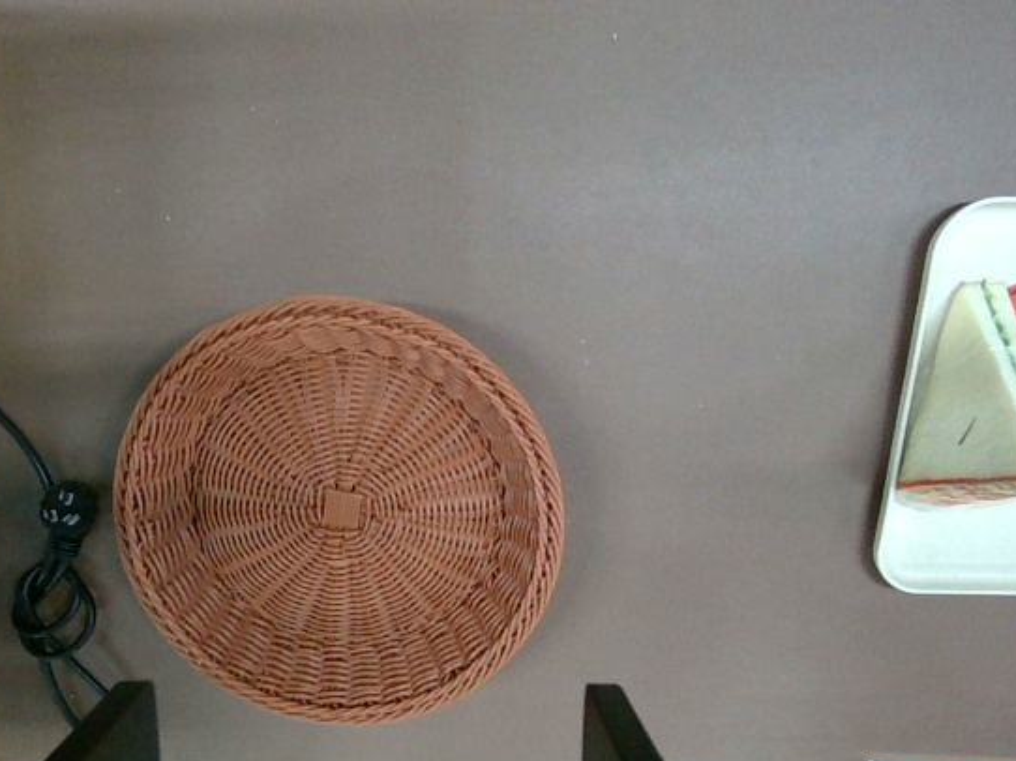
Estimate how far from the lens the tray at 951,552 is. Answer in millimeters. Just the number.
513
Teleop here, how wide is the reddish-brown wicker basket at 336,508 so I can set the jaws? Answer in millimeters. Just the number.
289
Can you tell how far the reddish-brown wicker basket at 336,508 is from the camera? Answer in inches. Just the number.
20.0
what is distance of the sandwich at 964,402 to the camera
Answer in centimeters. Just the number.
44.9
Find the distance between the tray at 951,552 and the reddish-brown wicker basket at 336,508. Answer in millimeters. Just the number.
437
